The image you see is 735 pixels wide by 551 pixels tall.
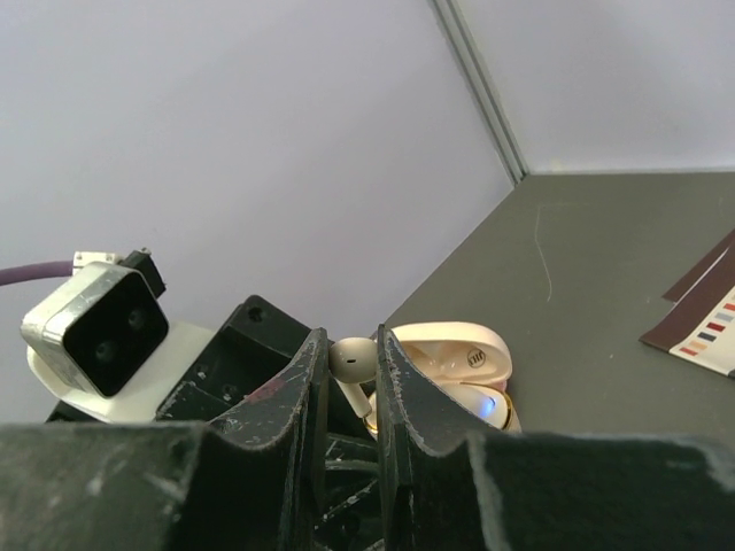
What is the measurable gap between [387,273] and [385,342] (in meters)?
0.664

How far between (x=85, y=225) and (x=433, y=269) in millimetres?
556

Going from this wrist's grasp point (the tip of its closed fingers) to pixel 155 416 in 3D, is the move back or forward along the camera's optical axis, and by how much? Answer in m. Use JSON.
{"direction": "forward", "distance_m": 0.031}

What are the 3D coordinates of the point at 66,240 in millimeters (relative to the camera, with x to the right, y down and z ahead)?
(-370, -48, 547)

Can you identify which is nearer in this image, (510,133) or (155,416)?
(155,416)

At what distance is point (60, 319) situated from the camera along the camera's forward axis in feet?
0.527

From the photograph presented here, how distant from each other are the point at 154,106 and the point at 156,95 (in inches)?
0.52

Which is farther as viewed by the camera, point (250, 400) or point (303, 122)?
point (303, 122)

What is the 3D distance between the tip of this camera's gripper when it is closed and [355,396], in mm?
26

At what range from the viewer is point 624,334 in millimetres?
479

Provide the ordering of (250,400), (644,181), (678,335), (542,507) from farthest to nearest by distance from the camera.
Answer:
(644,181) > (678,335) > (250,400) > (542,507)

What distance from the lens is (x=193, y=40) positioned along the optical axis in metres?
0.577

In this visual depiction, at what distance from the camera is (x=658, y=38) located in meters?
0.562

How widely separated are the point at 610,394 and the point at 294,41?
60.4cm

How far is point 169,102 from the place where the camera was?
575 mm

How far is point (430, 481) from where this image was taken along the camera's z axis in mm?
47

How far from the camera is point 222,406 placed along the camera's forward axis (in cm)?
17.6

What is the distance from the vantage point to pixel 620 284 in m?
0.535

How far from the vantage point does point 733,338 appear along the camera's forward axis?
1.358 ft

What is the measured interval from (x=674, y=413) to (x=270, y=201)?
0.549 meters

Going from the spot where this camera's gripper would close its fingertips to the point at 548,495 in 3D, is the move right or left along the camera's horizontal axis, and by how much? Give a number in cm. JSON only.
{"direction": "right", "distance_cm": 1.6}

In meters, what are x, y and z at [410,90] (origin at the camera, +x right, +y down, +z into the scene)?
(0.072, -0.316, 0.749)

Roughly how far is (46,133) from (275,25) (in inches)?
12.78

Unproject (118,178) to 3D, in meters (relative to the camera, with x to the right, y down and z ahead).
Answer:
(-0.313, -0.127, 0.563)

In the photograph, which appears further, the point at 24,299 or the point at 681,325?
the point at 24,299

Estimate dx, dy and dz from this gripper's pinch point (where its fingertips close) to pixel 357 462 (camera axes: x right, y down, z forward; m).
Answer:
(0.000, 0.045, 0.010)

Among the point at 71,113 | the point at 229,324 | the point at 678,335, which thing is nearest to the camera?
the point at 229,324
